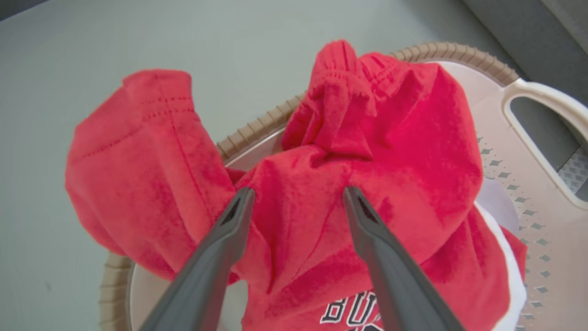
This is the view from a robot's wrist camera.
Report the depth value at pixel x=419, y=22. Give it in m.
That's 0.345 m.

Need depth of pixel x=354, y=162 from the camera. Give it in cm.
Roughly 11.9 cm from the viewpoint.

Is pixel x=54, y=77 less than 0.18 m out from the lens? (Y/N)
N

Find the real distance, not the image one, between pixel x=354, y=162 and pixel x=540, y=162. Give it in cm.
It's about 15.7 cm.

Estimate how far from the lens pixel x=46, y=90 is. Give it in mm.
That's 273 mm.

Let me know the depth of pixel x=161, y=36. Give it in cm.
Looks like 30.3 cm.

